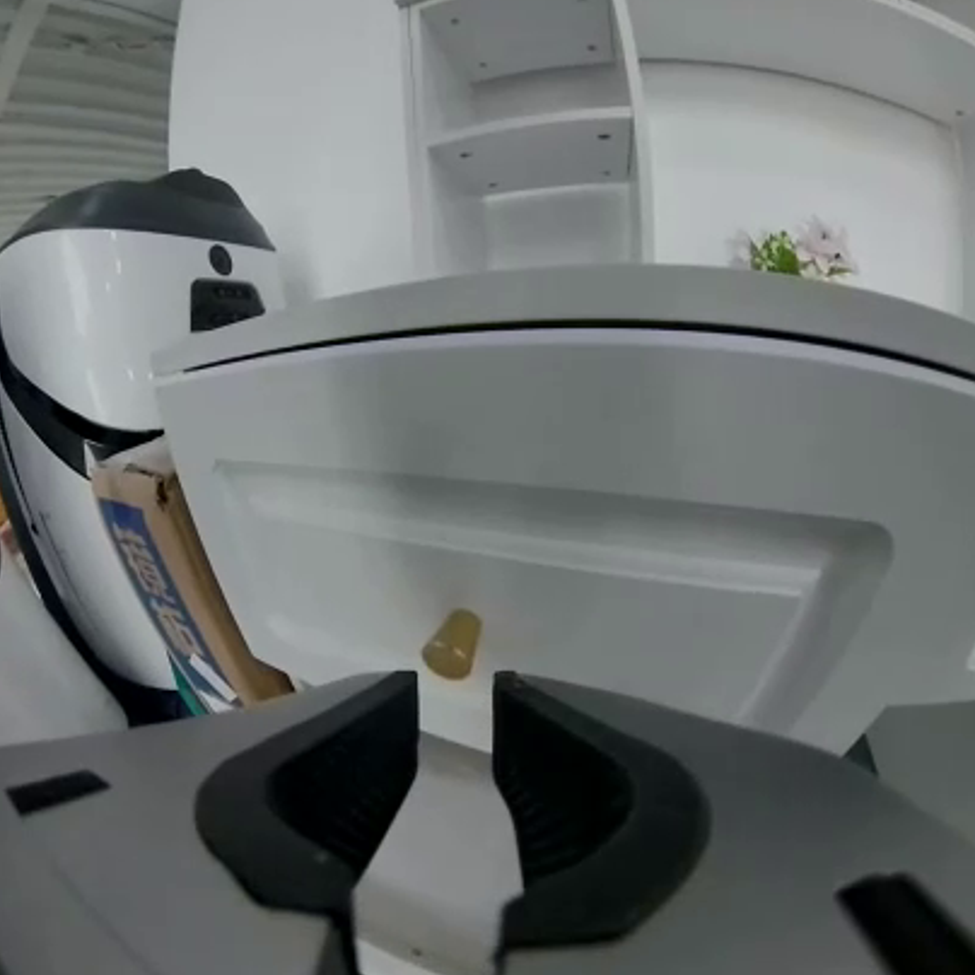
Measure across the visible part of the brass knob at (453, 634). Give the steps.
Actual size ≈ 2.5 cm
Endpoints: (443, 675), (460, 610)
Size in pixels = √((460 - 443)² + (675 - 610)²) = 67 px
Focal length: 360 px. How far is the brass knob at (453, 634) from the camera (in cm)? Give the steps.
Depth = focal length · actual size / size in pixels = 360 · 2.5 / 67 = 13.4 cm
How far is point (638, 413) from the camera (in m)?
0.090
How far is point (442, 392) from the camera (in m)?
0.108
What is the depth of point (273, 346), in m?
0.131
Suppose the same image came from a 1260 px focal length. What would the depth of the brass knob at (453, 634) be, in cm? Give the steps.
Depth = focal length · actual size / size in pixels = 1260 · 2.5 / 67 = 47.0 cm
